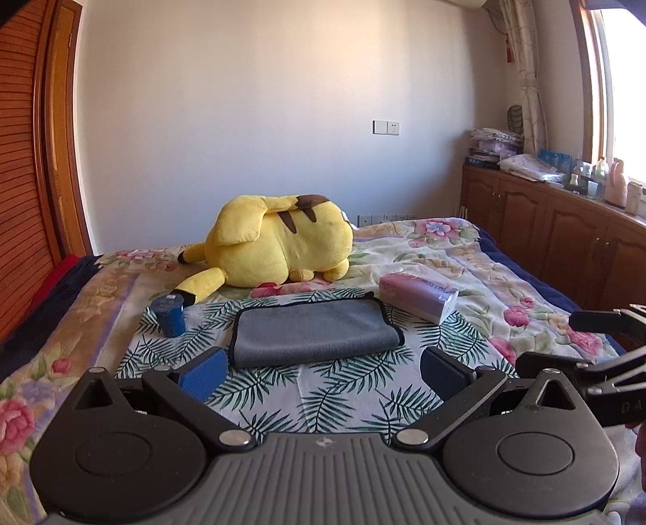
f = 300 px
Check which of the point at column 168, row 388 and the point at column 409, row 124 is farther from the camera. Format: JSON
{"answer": "point at column 409, row 124"}
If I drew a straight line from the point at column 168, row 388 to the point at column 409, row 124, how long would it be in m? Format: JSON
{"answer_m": 1.922}
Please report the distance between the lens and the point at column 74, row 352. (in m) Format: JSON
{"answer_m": 0.435}
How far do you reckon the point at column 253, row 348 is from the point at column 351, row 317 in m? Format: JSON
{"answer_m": 0.203}
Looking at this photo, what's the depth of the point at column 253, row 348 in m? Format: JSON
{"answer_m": 0.467}
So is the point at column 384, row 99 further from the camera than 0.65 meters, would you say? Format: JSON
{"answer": true}
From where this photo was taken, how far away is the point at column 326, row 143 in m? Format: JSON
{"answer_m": 1.608}
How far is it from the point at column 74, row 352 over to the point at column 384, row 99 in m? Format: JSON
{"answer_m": 1.854}
